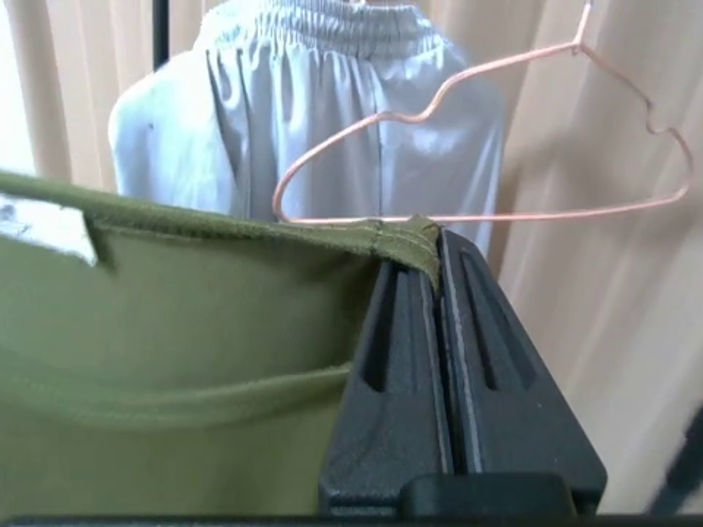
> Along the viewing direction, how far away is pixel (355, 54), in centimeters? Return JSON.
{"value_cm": 49.9}
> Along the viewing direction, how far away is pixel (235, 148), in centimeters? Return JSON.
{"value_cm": 43.3}
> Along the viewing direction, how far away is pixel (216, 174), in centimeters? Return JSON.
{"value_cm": 41.9}
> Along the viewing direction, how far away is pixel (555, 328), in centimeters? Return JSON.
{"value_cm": 61.4}
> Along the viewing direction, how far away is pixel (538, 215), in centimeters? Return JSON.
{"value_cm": 58.3}
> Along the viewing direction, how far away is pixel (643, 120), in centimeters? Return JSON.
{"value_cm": 48.1}
